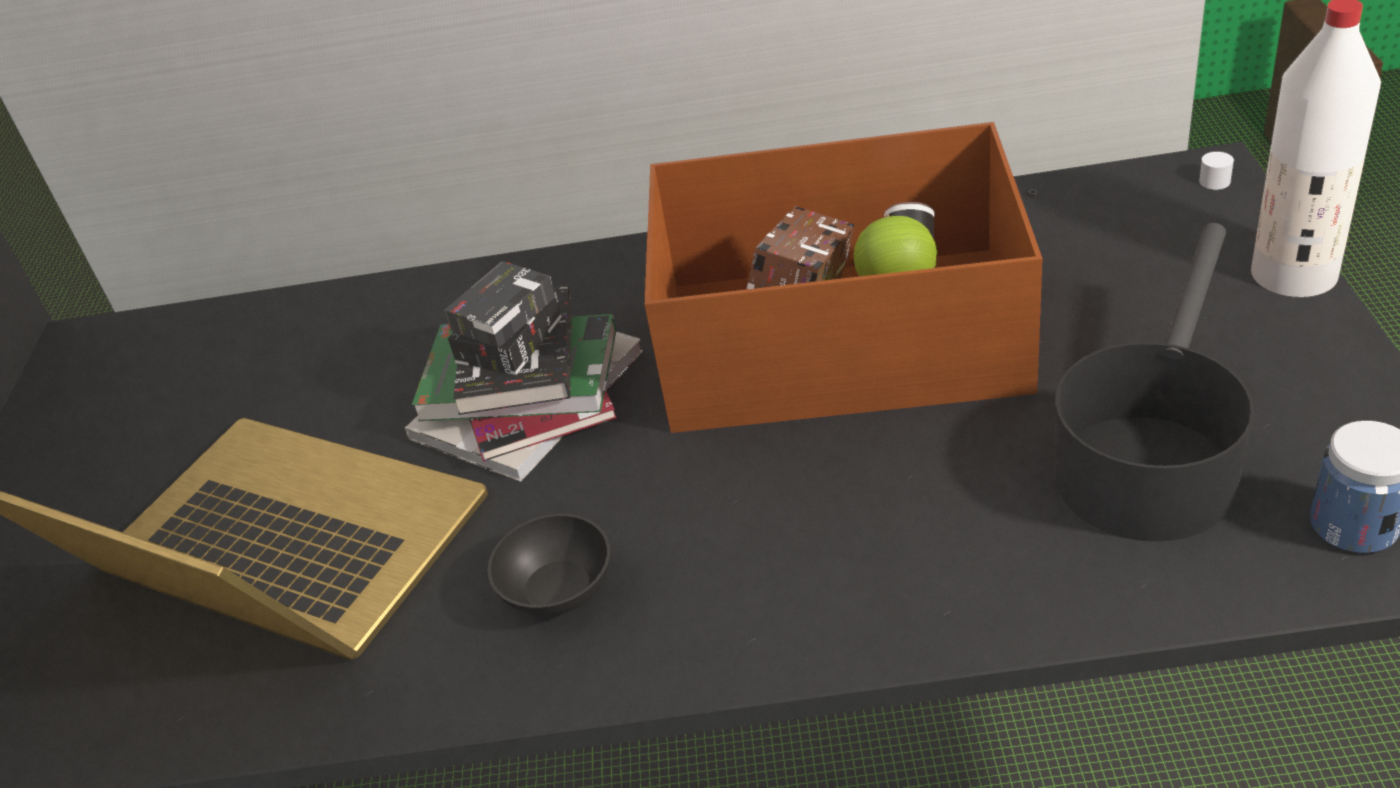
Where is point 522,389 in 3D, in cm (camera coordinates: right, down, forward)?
(-18.2, -0.5, 136.3)

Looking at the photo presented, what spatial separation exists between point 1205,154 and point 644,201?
29.37 inches

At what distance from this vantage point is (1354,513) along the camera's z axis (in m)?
1.125

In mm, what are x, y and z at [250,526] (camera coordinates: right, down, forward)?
(-459, 135, 1358)

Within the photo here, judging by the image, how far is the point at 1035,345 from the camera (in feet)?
4.341

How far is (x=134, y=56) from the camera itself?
5.583ft

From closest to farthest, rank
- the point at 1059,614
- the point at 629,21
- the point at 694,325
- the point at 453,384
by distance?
the point at 1059,614 < the point at 694,325 < the point at 453,384 < the point at 629,21

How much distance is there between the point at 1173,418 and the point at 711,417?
45.8 centimetres

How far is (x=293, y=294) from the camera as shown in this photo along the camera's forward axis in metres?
1.692

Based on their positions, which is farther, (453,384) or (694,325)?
(453,384)

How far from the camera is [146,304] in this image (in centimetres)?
194.9

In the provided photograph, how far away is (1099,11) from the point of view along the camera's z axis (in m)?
1.747

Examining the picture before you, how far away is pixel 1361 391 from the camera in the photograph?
51.36 inches

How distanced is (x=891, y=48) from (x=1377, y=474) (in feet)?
2.957

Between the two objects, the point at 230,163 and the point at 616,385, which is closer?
the point at 616,385

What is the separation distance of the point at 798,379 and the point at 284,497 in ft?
1.796

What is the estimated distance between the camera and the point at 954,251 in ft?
5.109

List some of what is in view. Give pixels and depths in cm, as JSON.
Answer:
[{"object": "bottle", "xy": [1316, 158], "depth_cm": 131.6}, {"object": "box", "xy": [500, 304], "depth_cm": 136.9}]
